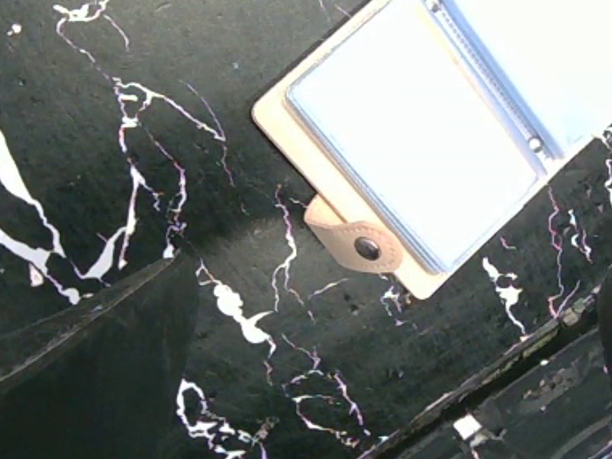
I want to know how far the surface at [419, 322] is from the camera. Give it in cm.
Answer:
around 28.8cm
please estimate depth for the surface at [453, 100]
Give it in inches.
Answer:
around 10.3in
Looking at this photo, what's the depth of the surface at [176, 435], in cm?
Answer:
around 27.9cm
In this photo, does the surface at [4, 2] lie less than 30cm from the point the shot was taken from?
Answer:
yes
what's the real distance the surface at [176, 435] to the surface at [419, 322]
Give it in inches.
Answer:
around 4.1in
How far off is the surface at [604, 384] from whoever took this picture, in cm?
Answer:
around 31.7cm
